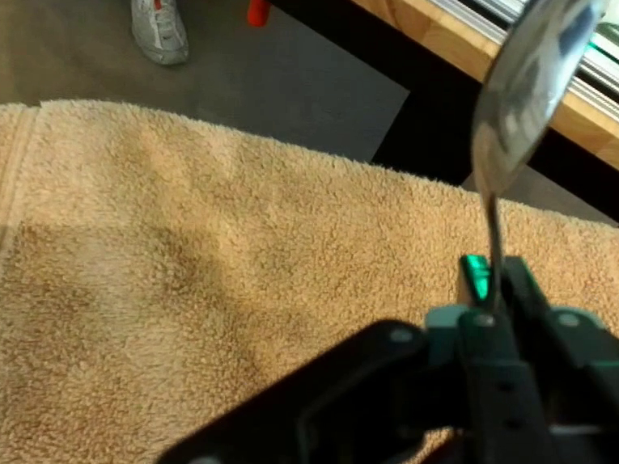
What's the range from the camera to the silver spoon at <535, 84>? approximately 0.123 meters
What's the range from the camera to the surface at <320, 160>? approximately 0.342 meters
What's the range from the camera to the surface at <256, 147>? approximately 0.335 meters
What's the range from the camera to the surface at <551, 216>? approximately 0.371 meters
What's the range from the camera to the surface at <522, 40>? approximately 0.125 meters
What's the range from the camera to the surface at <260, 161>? approximately 0.332 meters
